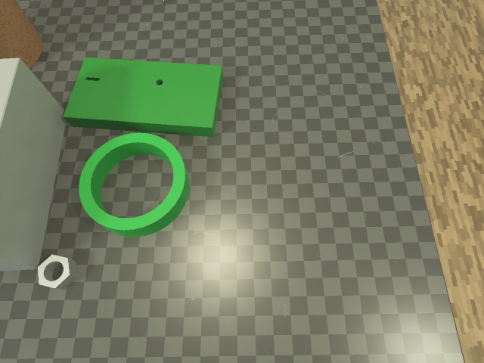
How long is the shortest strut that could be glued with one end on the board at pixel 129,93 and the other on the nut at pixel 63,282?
around 5 inches
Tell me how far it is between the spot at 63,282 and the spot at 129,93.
around 8 inches
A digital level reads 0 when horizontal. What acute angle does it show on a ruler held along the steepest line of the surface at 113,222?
around 0 deg
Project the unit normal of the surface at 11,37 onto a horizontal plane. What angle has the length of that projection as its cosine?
around 2 deg
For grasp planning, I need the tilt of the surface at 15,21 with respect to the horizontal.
around 88 deg
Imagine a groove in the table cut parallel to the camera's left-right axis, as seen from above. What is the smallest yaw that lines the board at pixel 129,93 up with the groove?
around 6 deg
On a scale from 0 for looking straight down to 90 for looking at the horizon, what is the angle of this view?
around 24 deg
